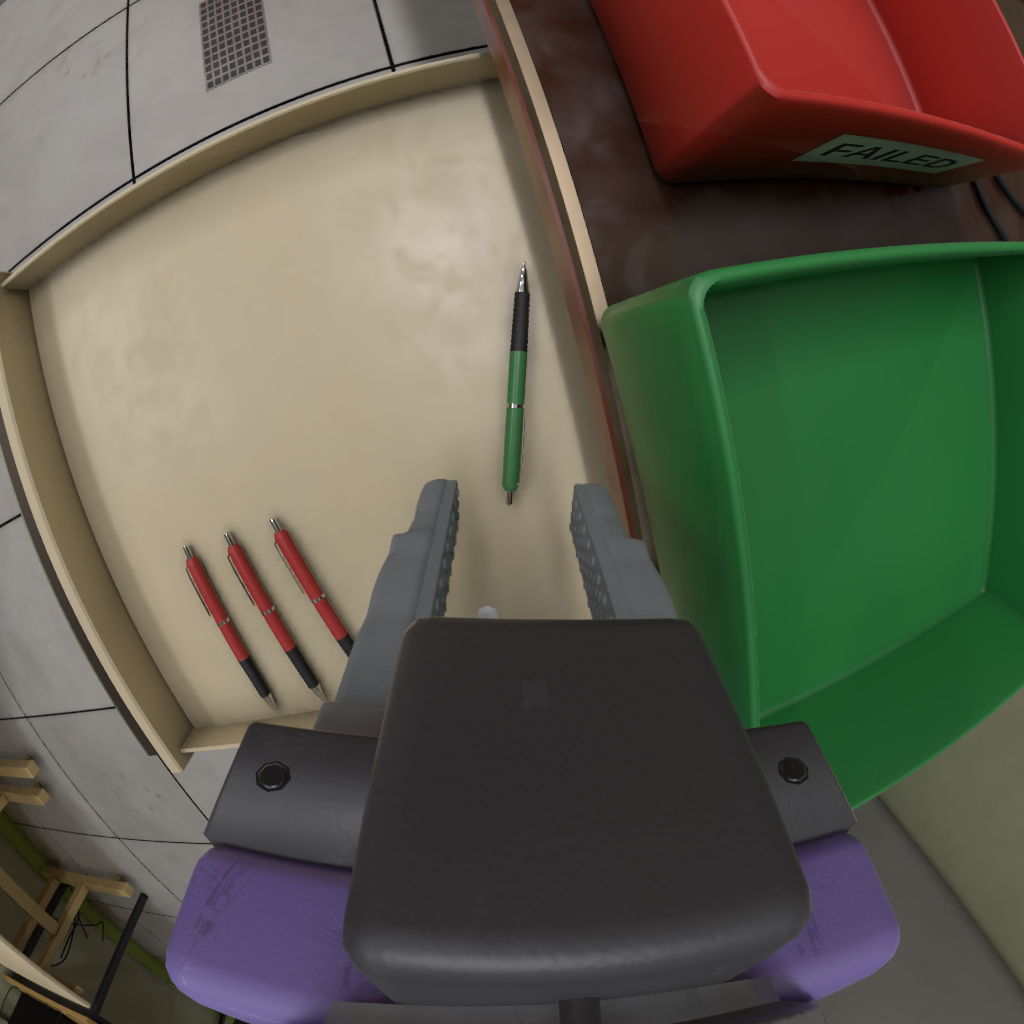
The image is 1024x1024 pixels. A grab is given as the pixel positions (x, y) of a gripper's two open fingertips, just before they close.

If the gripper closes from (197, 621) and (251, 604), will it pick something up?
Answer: Yes

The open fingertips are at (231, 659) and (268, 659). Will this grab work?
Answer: Yes

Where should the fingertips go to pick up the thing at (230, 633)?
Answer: [[218, 637], [250, 627]]

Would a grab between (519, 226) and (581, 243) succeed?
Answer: No

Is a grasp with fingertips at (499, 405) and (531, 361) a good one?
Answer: No

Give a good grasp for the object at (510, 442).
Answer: [[488, 381], [542, 385]]

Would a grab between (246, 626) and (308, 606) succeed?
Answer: Yes

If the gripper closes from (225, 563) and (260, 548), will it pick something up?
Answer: No

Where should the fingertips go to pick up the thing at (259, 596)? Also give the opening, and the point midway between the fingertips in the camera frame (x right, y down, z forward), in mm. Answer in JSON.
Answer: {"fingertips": [[260, 624], [294, 612]], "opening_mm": 31, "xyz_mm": [-159, 72, 313]}

